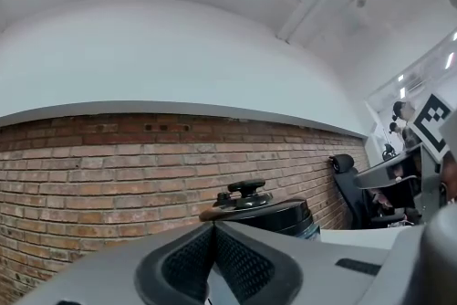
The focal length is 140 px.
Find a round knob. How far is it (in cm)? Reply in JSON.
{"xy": [247, 187], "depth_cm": 29.5}
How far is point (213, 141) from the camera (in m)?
0.735
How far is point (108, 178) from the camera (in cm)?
51.6
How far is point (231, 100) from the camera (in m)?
0.681
